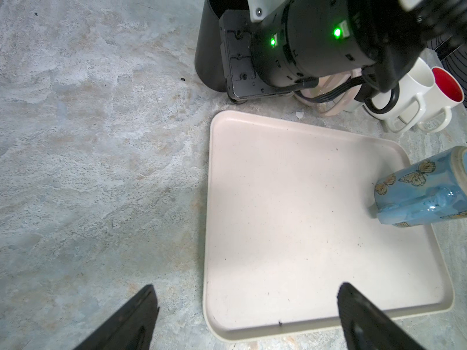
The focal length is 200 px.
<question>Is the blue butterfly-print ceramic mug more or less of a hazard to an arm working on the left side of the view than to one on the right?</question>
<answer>less</answer>
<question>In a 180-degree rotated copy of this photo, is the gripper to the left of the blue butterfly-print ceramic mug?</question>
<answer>no</answer>
